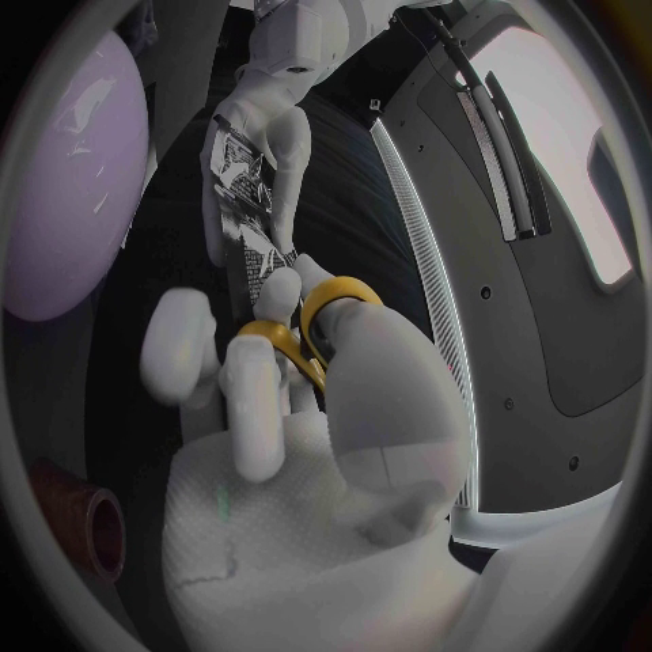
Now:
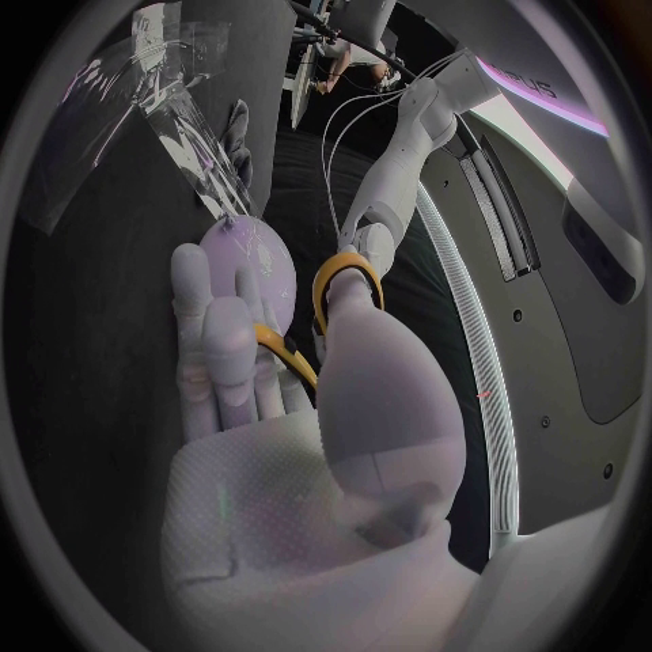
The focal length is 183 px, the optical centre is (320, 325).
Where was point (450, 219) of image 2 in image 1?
[421, 185]
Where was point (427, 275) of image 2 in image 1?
[392, 236]
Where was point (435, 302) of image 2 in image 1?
[399, 266]
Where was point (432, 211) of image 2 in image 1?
[402, 174]
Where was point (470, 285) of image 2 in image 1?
[437, 255]
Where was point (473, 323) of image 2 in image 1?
[438, 295]
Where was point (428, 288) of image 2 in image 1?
[392, 251]
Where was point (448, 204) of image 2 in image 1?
[421, 169]
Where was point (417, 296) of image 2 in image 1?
[380, 257]
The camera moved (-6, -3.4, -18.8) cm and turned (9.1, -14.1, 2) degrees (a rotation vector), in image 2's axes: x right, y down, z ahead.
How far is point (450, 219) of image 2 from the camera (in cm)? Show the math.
In image 1: (421, 185)
Lens distortion: too large to triangulate
Estimated depth ≈ 147.5 cm
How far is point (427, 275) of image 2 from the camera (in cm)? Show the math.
In image 1: (392, 236)
Lens distortion: too large to triangulate
Estimated depth ≈ 142.1 cm
